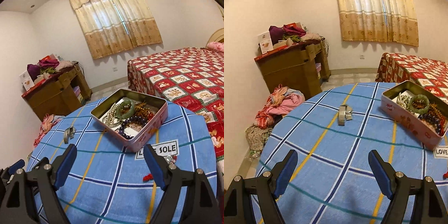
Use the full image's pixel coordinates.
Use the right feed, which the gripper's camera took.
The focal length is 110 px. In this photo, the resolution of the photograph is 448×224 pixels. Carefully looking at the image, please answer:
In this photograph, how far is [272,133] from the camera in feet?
0.88

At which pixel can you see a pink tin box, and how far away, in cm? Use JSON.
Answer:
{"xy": [411, 121], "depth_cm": 21.2}

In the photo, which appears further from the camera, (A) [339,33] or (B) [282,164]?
(A) [339,33]

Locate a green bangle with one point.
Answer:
[419,102]

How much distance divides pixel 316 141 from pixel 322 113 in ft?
0.31

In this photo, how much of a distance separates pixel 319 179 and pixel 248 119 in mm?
1123

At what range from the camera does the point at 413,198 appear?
109 millimetres

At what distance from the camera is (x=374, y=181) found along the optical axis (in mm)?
156

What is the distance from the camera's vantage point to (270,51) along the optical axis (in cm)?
89.0

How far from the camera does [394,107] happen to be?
0.829 ft

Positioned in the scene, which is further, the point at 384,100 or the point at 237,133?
the point at 237,133

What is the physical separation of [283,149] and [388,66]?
1179 millimetres

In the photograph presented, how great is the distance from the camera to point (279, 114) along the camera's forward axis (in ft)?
3.25

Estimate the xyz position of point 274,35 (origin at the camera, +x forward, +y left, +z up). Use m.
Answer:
(0.900, 0.672, 0.879)

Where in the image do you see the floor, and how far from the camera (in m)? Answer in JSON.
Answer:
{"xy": [252, 172], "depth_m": 0.749}

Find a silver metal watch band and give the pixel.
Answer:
(343, 112)

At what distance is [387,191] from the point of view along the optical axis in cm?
5.8

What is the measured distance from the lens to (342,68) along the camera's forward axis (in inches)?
84.36

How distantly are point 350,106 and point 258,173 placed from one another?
0.969ft

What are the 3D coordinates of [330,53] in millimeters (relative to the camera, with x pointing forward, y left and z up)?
(1960, 101, 1121)
